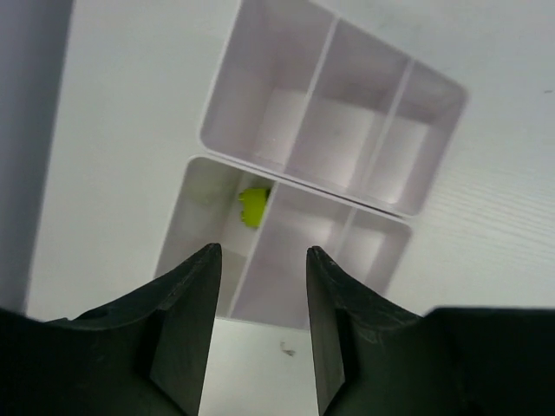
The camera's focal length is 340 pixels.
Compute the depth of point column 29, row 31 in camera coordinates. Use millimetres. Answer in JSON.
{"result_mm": 327}
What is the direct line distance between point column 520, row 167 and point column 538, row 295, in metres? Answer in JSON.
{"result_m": 0.113}
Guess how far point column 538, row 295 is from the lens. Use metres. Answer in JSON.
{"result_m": 0.292}
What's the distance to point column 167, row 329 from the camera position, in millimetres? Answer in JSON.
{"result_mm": 79}
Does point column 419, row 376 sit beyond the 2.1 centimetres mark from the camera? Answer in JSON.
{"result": true}
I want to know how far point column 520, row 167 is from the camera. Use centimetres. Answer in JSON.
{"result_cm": 28.3}
